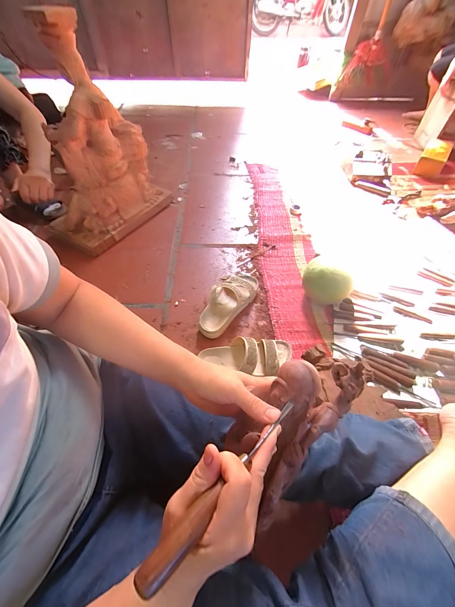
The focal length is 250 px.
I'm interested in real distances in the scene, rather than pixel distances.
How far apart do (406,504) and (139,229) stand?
0.973 meters

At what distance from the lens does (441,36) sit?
1.479 metres

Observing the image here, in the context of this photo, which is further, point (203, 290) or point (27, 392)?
point (203, 290)

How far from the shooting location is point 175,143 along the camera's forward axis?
138.7cm

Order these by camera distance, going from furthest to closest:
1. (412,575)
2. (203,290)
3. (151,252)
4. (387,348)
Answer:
(151,252), (203,290), (387,348), (412,575)

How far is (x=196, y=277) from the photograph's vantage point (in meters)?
0.804

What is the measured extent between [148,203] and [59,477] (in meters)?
0.911

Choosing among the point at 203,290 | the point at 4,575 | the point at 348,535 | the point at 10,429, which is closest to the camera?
the point at 10,429

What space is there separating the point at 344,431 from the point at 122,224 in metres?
0.867

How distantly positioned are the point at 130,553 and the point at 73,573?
56 millimetres

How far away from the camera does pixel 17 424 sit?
7.77 inches

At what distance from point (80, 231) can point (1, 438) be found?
839 millimetres

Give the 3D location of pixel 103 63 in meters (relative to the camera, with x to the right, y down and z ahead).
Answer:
(-0.914, -1.764, 1.861)

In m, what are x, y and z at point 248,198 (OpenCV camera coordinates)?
(0.089, -0.442, 1.066)

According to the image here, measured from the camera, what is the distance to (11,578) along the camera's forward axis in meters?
0.218

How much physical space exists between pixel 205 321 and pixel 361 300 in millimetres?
453

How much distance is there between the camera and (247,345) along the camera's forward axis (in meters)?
0.565

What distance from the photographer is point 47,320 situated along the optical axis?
1.028ft

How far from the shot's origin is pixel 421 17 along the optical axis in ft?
4.518

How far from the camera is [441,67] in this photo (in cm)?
120.3

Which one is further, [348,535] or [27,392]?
[348,535]

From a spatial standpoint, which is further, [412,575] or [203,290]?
[203,290]

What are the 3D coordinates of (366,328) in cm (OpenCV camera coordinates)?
(36.9, 6.7, 67.0)
